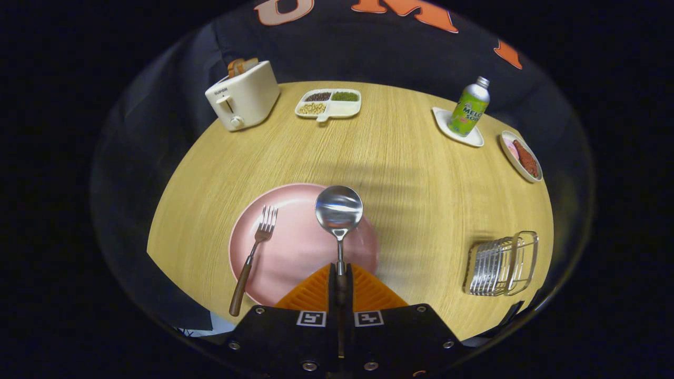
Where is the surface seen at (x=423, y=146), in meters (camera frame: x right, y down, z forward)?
(0.170, -0.118, 0.315)

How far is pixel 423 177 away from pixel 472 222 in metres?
0.130

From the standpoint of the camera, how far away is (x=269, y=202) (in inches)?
9.76

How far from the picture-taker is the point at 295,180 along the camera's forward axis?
28.8 cm

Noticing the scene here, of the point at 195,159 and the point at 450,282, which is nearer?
the point at 450,282

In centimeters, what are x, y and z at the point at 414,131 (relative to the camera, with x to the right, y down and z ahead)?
(16.4, -16.6, 33.7)

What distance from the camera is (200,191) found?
0.290 m

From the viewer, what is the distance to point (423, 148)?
0.312m

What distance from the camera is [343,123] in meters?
0.357

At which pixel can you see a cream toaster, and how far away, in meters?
(243,95), 0.267 meters

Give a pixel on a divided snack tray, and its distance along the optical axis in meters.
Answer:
(329, 102), 0.374 meters

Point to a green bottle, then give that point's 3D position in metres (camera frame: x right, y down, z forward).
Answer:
(470, 106), at (0.271, -0.216, 0.234)

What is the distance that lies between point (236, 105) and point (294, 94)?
0.232 m

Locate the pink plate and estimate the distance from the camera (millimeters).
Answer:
(295, 252), 225 millimeters

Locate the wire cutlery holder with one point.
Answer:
(501,263)

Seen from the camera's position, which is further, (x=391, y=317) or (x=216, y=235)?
(x=216, y=235)

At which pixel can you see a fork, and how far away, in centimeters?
(241, 286), 16.1 centimeters

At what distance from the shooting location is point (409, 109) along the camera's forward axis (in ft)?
1.255

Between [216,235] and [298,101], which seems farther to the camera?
[298,101]

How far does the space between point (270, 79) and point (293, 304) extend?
549 millimetres

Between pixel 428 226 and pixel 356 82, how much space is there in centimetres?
56.9

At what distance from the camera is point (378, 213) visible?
253 millimetres

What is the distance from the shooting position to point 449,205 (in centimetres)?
25.1
